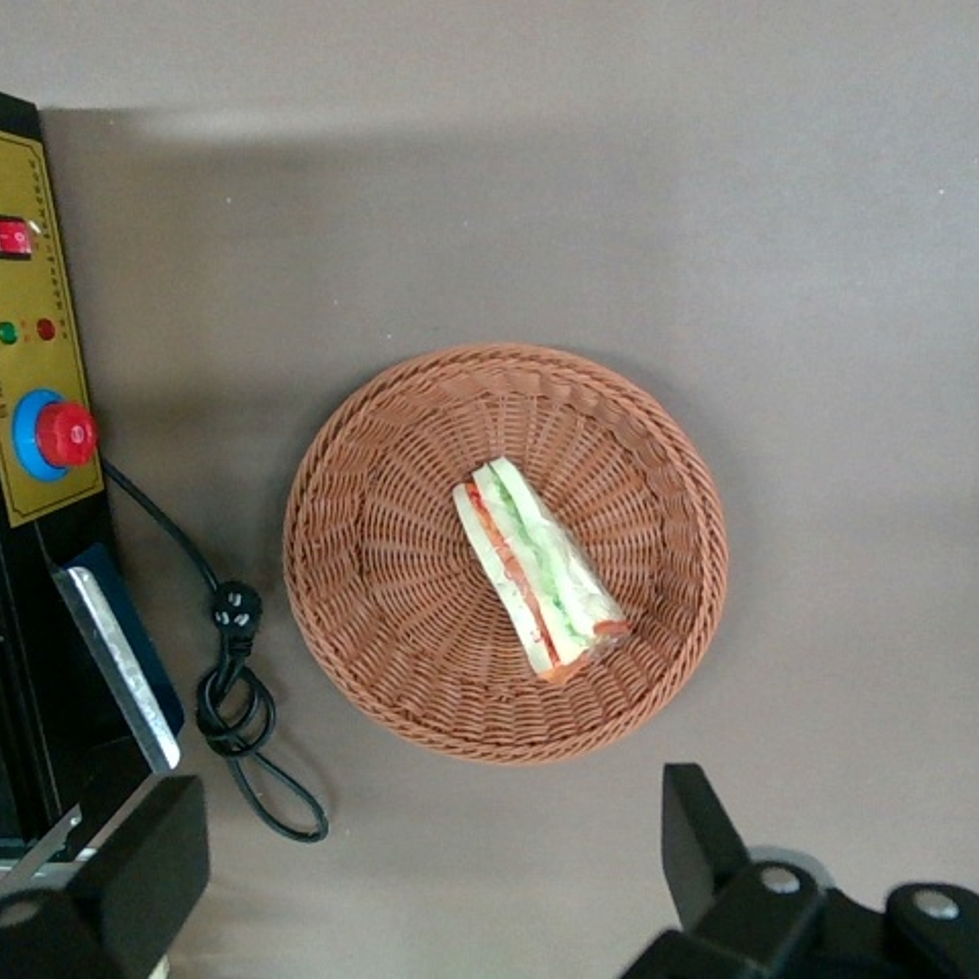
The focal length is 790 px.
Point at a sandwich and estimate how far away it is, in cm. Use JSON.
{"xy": [535, 570], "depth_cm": 51.8}
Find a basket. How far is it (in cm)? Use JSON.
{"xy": [380, 612], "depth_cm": 56.6}
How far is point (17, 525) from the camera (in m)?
0.452
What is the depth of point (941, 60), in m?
0.488
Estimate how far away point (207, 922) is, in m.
0.659
